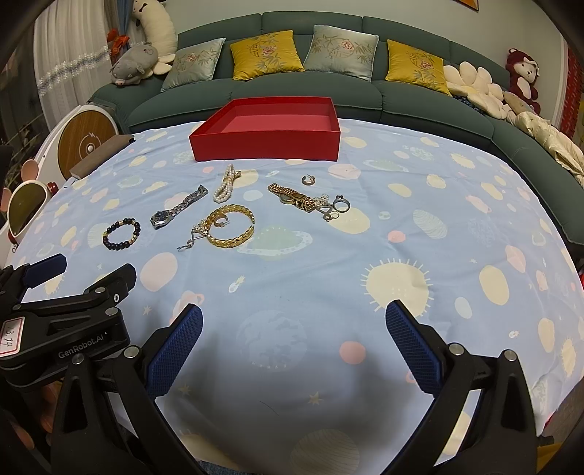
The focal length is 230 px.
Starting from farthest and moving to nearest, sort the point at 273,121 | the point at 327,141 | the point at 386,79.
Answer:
1. the point at 386,79
2. the point at 273,121
3. the point at 327,141

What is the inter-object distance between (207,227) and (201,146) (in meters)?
0.17

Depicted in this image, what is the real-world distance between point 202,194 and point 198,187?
25mm

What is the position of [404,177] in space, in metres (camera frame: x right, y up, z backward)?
(0.171, 0.090, -0.301)

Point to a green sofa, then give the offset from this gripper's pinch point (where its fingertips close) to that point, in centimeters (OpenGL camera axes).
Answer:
(329, 91), offset (16.5, 68.1, -71.0)

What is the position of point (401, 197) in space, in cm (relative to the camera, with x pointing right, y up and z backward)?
(14.3, 5.2, -26.8)

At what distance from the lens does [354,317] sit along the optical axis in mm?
166

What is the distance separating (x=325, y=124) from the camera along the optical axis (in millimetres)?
439

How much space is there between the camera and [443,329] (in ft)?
0.49

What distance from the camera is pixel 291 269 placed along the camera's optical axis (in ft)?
0.66

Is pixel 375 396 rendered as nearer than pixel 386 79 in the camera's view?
Yes

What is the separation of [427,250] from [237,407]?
0.23 m

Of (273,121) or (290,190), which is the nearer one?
(290,190)

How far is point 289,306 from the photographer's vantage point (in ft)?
0.58

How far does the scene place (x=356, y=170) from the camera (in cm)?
31.1

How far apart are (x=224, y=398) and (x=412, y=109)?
1137 mm

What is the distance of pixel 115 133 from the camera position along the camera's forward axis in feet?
3.04

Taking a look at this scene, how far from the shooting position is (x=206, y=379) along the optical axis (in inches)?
5.26
